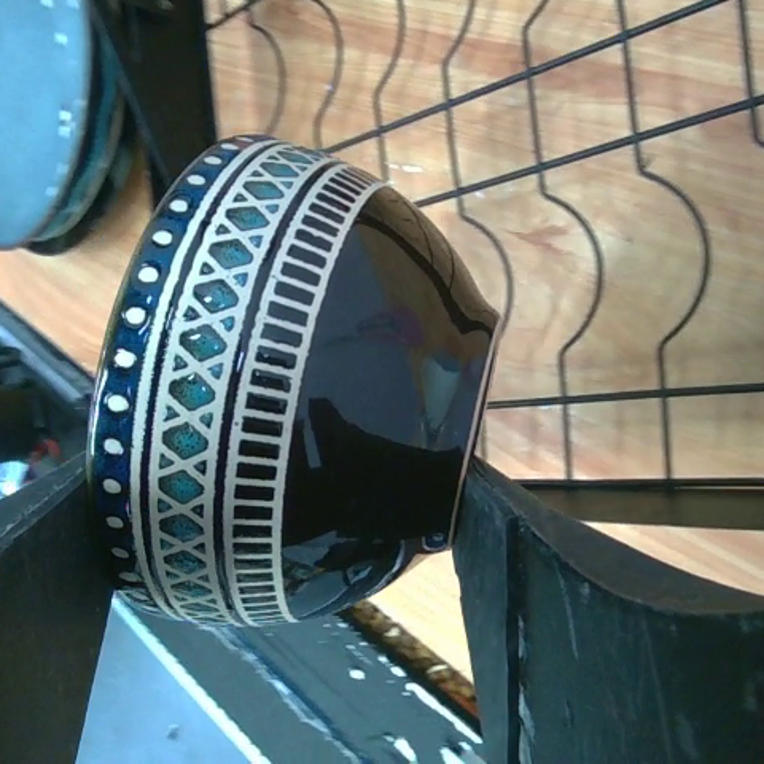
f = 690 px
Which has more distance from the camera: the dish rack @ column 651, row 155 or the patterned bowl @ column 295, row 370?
The dish rack.
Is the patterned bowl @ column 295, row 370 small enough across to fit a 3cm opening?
No.
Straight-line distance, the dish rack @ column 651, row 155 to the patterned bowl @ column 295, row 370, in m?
About 0.203m.
